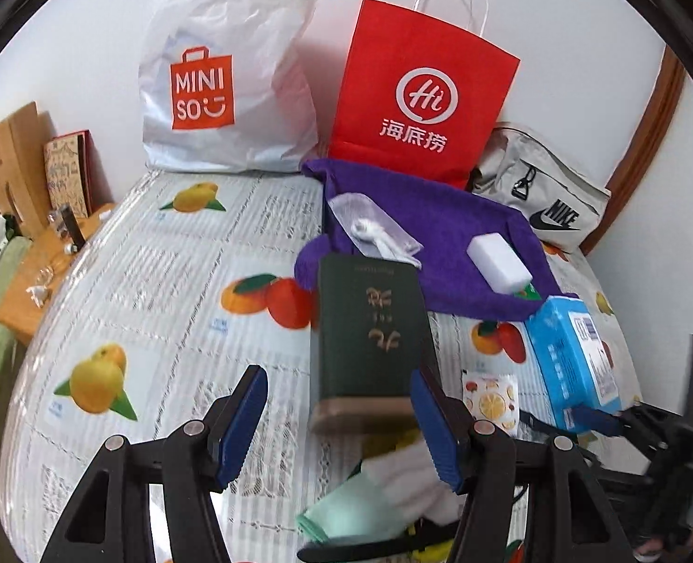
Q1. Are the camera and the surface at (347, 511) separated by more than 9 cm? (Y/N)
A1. Y

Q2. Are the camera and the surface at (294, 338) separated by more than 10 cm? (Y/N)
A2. Y

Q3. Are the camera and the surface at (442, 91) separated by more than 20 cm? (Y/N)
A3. Y

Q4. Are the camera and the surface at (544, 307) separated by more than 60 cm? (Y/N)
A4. N

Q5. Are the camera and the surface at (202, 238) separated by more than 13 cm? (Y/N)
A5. Y

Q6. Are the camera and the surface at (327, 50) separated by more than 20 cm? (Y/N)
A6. Y

